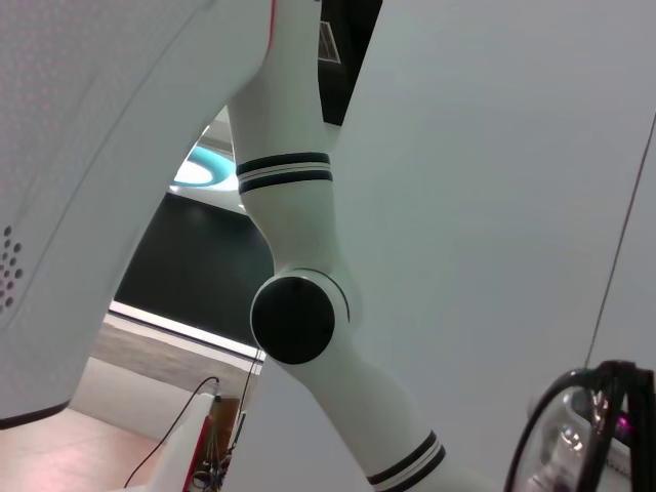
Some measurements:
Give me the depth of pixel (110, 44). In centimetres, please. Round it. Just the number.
22
